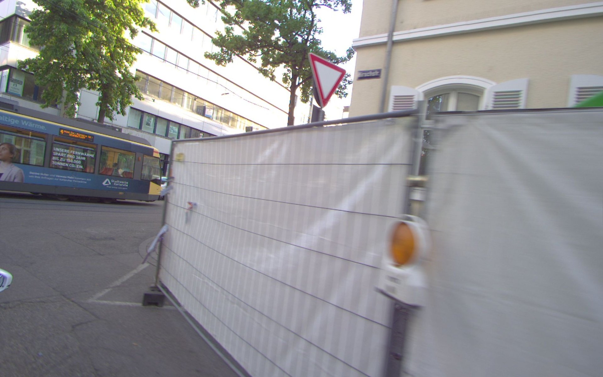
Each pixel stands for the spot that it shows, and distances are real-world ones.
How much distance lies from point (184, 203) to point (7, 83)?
23758 millimetres

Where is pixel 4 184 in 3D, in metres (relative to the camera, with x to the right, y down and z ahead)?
(-10.68, -0.42, 11.09)

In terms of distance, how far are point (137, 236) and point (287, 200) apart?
745 centimetres

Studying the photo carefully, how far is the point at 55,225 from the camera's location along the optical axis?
8.02 metres

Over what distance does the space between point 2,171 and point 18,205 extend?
1.70m

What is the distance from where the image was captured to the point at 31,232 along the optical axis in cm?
686

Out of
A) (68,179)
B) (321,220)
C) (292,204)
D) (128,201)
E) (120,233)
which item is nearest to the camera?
(321,220)

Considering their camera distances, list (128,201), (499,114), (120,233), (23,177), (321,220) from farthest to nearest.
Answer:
1. (128,201)
2. (23,177)
3. (120,233)
4. (321,220)
5. (499,114)

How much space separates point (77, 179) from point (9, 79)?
40.2 ft

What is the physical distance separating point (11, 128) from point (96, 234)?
7.19 metres

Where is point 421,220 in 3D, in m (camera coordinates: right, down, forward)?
(0.51, 0.10, 1.32)

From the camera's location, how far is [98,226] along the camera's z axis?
8812 millimetres

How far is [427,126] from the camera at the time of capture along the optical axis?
1472 millimetres

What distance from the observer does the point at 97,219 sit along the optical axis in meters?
9.99

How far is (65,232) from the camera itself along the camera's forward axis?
7.32 meters

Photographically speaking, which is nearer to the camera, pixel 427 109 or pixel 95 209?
pixel 427 109

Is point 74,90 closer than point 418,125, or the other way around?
point 418,125

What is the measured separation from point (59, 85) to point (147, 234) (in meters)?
14.8

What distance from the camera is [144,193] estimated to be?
15.7 m

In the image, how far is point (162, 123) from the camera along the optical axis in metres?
28.5

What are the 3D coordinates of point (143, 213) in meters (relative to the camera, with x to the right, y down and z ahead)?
(-6.99, 0.69, 13.60)

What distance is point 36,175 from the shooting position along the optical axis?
38.9 feet

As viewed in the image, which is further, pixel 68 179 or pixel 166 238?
pixel 68 179
